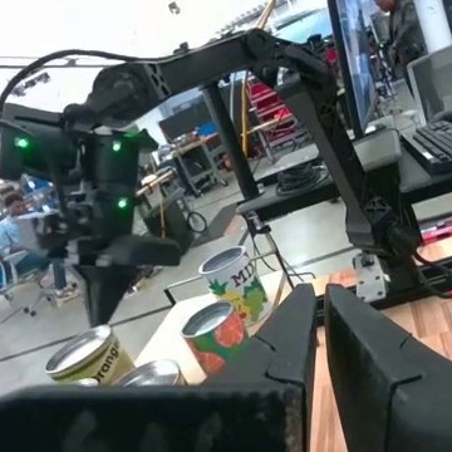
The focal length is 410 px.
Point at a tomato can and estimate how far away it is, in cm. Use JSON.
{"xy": [212, 332], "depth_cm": 41.0}
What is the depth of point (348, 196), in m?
0.62
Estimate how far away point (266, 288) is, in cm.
56.2
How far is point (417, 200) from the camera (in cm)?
98.4
